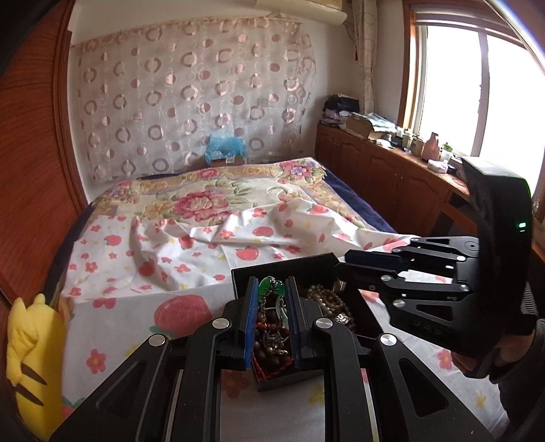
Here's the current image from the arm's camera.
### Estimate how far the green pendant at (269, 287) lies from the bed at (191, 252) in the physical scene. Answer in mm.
631

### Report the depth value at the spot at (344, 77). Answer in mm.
1723

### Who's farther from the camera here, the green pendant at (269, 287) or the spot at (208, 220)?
spot at (208, 220)

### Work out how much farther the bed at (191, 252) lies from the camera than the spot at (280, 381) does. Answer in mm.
549

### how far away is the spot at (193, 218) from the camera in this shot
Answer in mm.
869

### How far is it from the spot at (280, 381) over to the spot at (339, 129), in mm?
2091

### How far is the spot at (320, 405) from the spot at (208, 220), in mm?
812

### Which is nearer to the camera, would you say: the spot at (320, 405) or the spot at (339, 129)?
spot at (320, 405)

